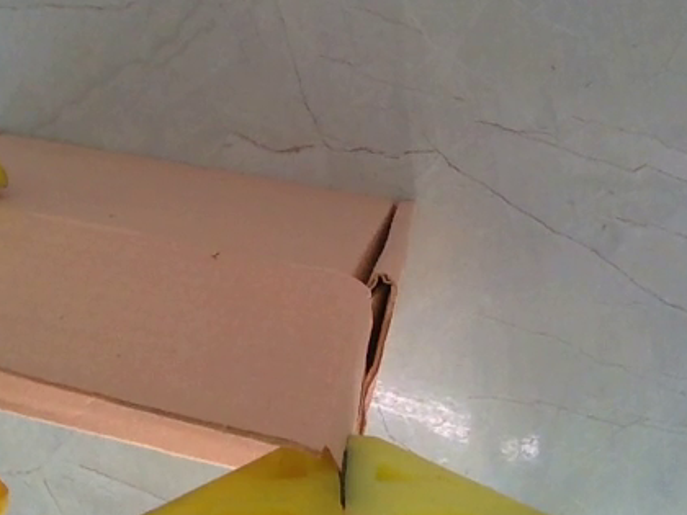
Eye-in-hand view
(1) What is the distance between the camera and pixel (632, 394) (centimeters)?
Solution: Around 20.9cm.
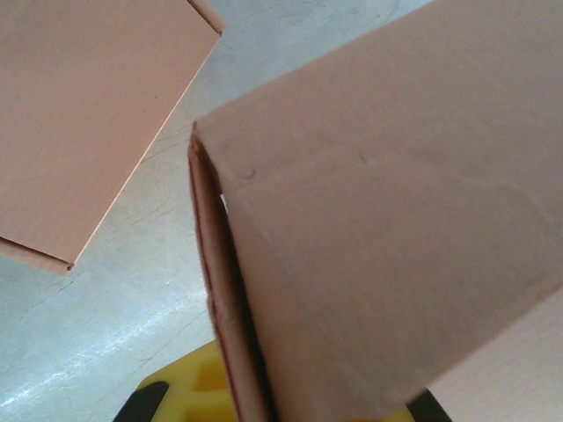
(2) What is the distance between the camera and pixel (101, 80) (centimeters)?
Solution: Around 15.4cm.
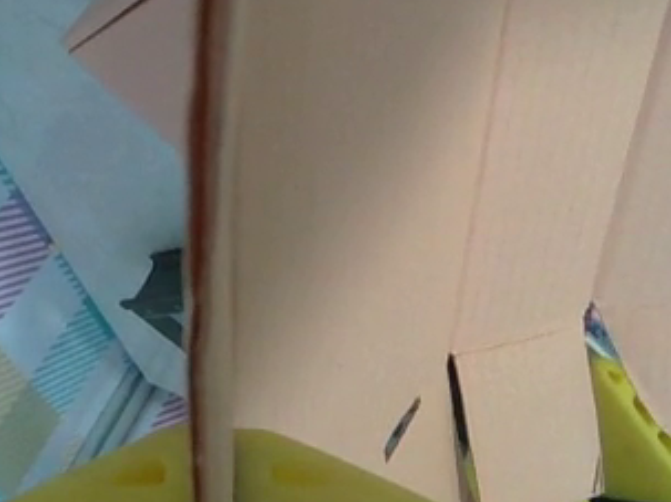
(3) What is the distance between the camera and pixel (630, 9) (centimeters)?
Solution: Around 15.0cm.
